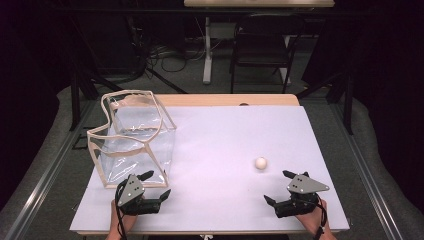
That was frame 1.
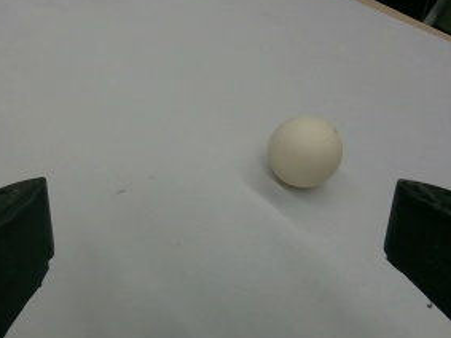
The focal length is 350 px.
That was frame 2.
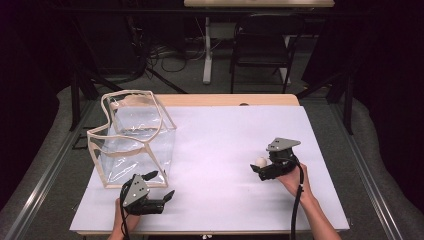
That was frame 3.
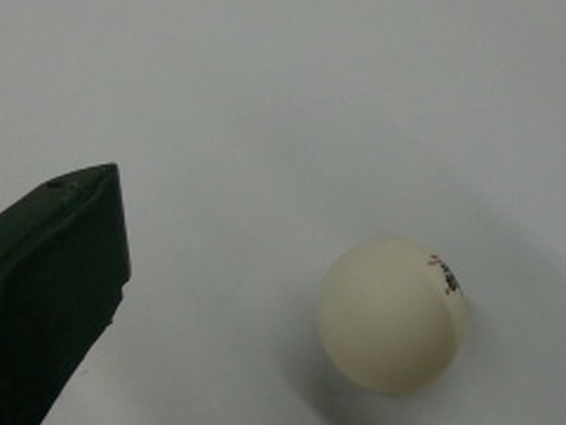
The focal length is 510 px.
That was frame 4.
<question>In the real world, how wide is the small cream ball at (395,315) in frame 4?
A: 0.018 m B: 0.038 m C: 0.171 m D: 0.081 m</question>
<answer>B</answer>
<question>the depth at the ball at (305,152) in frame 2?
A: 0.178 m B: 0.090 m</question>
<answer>A</answer>
